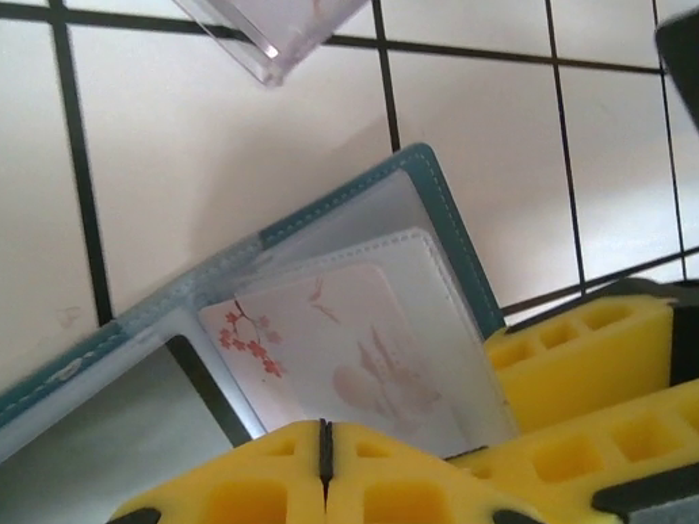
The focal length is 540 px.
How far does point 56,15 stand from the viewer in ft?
0.394

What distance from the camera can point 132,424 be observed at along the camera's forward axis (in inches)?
4.69

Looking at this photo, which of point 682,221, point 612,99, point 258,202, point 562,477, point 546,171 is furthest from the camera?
point 682,221

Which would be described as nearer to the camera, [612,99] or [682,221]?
[612,99]

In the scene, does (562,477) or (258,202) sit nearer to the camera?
(562,477)

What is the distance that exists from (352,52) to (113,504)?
0.144 m

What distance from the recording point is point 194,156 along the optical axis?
139mm

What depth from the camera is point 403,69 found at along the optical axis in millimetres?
184

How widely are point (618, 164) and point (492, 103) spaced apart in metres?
0.094

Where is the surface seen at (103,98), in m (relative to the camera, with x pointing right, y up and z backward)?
(-0.060, 0.040, -0.126)

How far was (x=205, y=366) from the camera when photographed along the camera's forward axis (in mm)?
132

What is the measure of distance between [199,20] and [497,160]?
0.125 metres

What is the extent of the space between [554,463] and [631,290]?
0.060 m

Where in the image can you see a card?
(342, 348)

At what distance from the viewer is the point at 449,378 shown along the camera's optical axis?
109 mm

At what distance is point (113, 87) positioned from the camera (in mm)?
127

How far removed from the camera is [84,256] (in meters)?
0.122

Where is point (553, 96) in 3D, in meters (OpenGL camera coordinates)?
(0.089, 0.072, -0.237)
